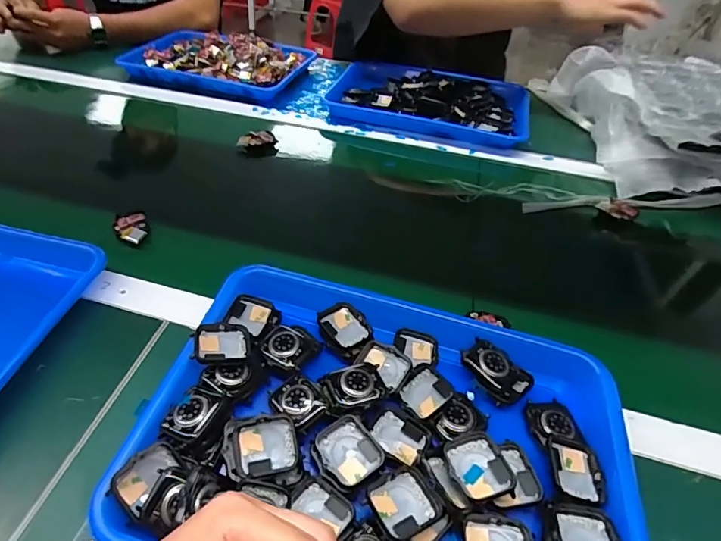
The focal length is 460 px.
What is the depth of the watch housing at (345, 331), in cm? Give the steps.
Opposite edges: (319, 312), (361, 350)
Actual size ≈ 4.8 cm
Apparent size = sqrt((361 - 319)^2 + (350 - 312)^2) = 57 px
Depth = focal length * actual size / apparent size = 460 * 4.8 / 57 = 38.7 cm
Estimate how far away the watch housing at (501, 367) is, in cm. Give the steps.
Opposite edges: (471, 345), (522, 397)
Actual size ≈ 5.8 cm
Apparent size = sqrt((522 - 471)^2 + (397 - 345)^2) = 73 px
Depth = focal length * actual size / apparent size = 460 * 5.8 / 73 = 36.5 cm
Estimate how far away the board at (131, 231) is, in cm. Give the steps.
Opposite edges: (113, 229), (149, 229)
Actual size ≈ 4.2 cm
Apparent size = 149 - 113 = 36 px
Depth = focal length * actual size / apparent size = 460 * 4.2 / 36 = 53.7 cm
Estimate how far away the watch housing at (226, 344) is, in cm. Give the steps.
Opposite edges: (194, 344), (251, 344)
Actual size ≈ 4.5 cm
Apparent size = 251 - 194 = 57 px
Depth = focal length * actual size / apparent size = 460 * 4.5 / 57 = 36.3 cm
